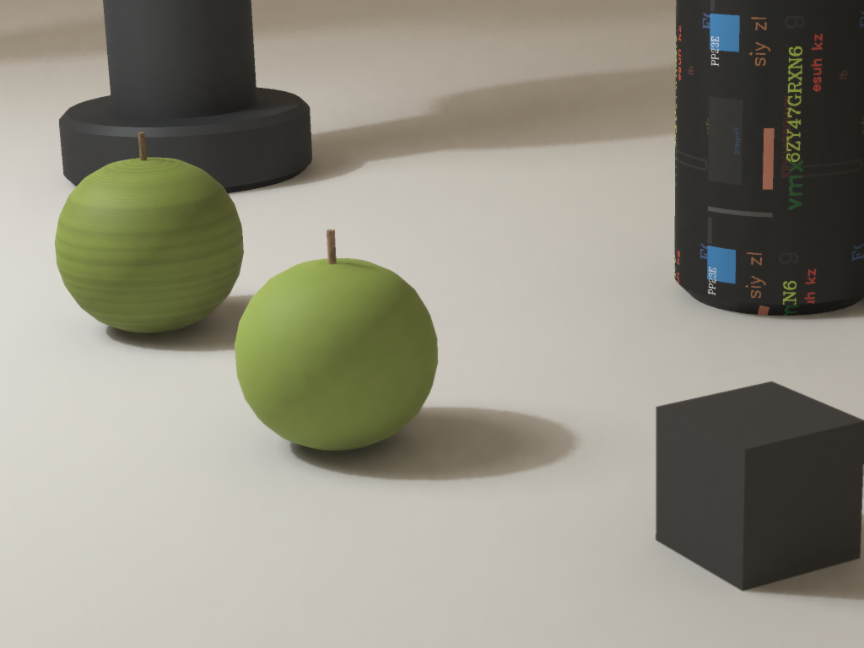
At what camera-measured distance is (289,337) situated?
1.751ft

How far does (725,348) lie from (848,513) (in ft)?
0.602

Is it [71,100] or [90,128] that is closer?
[90,128]

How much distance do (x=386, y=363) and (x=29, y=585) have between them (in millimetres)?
122

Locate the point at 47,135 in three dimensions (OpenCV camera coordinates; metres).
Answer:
(-0.224, -0.110, 1.079)

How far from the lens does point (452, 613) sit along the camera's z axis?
17.74 inches

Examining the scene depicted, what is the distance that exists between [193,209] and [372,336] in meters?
0.150

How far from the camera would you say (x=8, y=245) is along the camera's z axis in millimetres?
825

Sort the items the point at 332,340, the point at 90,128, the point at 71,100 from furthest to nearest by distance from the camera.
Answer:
the point at 71,100 → the point at 90,128 → the point at 332,340

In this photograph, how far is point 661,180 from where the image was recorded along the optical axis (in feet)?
2.984

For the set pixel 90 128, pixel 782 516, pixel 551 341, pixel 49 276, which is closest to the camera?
pixel 782 516

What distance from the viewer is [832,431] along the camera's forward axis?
459mm

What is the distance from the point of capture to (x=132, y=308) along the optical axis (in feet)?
2.169

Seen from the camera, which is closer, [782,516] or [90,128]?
[782,516]

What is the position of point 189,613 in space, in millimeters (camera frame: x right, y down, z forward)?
(-60, 71, 455)

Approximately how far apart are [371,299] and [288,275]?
0.029m

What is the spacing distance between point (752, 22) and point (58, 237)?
0.260 m

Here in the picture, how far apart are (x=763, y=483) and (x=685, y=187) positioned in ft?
0.834

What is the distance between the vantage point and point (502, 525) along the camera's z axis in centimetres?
50.2

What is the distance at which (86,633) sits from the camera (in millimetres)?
447

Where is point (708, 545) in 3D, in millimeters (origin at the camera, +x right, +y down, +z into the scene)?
(70, 56, 468)

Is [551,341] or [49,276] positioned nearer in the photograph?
[551,341]

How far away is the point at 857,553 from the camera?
47.3 centimetres
